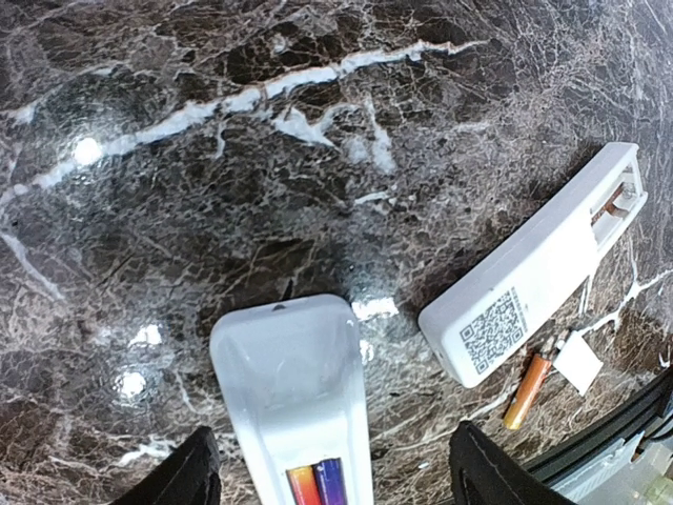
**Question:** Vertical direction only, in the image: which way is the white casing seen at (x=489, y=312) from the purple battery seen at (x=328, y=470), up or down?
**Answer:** up

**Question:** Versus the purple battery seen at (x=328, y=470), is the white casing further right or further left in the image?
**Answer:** right

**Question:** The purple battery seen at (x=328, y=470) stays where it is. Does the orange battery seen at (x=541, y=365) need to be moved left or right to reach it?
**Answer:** left

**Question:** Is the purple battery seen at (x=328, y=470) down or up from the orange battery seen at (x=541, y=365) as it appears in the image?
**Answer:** down

